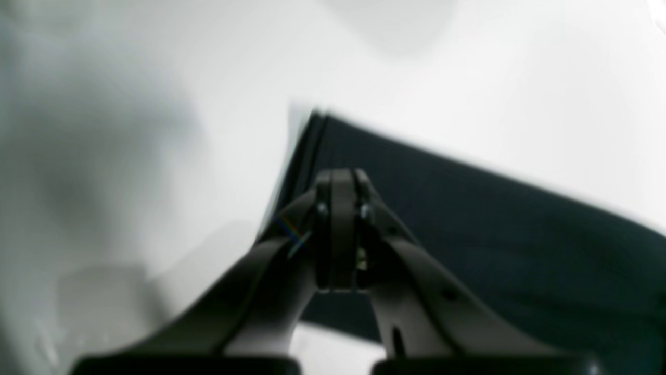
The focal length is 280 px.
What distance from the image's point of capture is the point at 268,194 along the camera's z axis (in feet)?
0.780

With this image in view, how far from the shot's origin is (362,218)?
9.7cm

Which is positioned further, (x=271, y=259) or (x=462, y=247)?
(x=462, y=247)

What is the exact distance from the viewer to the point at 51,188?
212 mm

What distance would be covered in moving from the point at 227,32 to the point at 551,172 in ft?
1.090

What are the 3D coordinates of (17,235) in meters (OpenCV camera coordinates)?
(-0.236, 0.033, 0.203)

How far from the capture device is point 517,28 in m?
0.297

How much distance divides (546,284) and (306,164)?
22.2cm

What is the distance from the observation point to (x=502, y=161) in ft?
0.863

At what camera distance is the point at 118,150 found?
0.742ft

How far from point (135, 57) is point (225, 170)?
5.10 inches

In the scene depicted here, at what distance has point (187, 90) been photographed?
245 millimetres

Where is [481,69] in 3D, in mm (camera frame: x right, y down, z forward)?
(142, -121, 281)

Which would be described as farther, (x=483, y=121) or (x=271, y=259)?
(x=483, y=121)

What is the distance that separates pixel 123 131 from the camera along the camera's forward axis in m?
0.230

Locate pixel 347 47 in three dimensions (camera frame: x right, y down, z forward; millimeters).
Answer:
(9, -137, 271)

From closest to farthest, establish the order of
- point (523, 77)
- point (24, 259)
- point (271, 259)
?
point (271, 259) → point (24, 259) → point (523, 77)

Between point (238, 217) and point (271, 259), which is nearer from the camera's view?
point (271, 259)

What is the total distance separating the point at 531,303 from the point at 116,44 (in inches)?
16.40

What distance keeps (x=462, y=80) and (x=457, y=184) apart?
0.107 m

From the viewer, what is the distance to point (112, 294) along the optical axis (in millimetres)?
209

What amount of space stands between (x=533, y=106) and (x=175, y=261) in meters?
0.355

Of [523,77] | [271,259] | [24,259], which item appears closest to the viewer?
[271,259]
